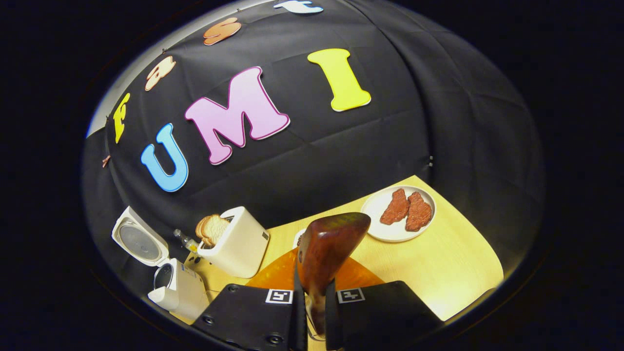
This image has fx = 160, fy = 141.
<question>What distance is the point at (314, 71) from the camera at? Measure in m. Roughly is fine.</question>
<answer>It's roughly 0.44 metres from the lens.</answer>
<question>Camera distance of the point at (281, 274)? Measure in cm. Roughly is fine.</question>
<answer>It's 9 centimetres away.</answer>
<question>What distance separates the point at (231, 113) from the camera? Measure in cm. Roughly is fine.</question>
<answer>About 46 centimetres from the camera.</answer>
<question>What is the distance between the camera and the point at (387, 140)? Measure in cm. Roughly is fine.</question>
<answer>Estimated at 58 centimetres.</answer>
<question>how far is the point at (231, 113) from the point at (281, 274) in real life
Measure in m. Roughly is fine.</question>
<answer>Close to 0.58 metres.</answer>
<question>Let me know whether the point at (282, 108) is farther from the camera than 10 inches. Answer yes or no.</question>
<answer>yes</answer>
